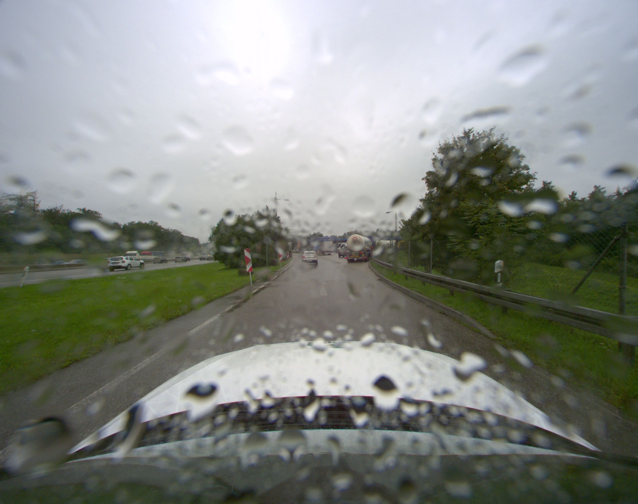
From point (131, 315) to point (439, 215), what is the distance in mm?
14680

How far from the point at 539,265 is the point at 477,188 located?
4800cm

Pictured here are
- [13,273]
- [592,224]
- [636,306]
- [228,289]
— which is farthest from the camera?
[592,224]

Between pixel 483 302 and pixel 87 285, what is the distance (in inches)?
680

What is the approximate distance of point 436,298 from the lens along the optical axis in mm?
6844

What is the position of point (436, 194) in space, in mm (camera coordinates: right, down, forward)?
(7139, -3526, 15054)

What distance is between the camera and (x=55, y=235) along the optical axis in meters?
76.9

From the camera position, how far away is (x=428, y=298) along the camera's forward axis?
6.77 meters

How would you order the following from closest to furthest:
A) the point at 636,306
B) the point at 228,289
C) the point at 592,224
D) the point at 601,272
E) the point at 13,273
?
the point at 228,289 → the point at 636,306 → the point at 13,273 → the point at 601,272 → the point at 592,224

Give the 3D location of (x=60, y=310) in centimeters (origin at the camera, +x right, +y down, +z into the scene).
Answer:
(-675, 152, 614)

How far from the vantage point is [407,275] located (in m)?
11.5

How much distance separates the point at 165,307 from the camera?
628 cm

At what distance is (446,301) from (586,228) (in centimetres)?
8080

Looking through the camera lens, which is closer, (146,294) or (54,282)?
(146,294)

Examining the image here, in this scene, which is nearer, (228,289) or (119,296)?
(119,296)

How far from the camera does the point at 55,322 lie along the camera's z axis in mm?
4685

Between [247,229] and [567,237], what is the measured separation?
8522 centimetres

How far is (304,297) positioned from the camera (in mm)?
7946

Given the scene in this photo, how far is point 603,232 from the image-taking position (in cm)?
5696

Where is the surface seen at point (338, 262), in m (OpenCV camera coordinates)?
(1.80, 1.42, 28.29)

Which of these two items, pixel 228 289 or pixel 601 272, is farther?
pixel 601 272

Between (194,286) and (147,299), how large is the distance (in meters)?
2.59

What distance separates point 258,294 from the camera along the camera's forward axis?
870 cm
